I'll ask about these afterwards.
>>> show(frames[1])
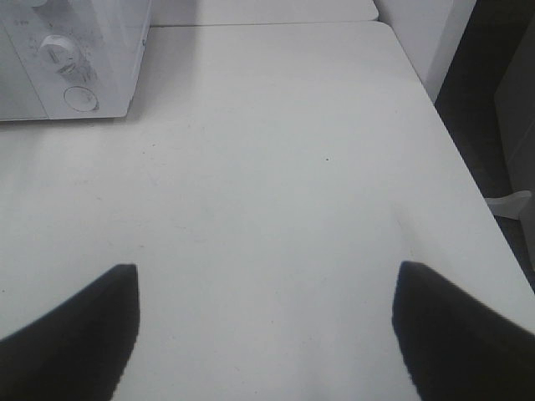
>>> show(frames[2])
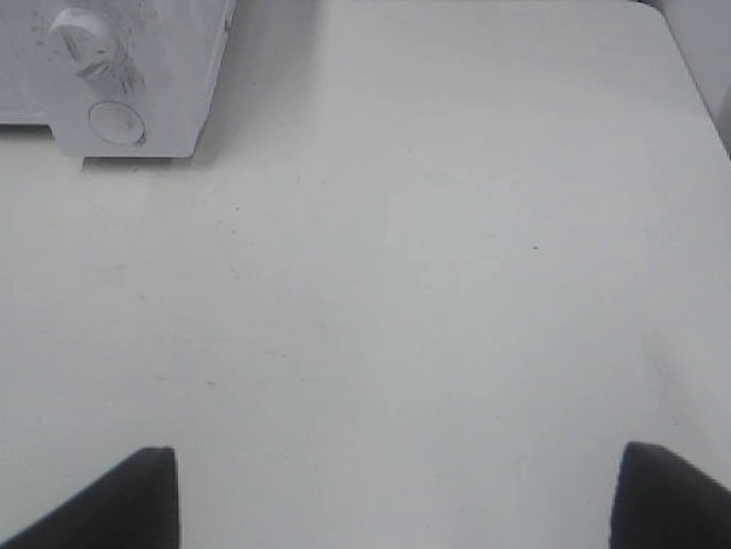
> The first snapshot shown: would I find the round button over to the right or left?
left
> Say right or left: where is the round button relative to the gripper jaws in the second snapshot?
left
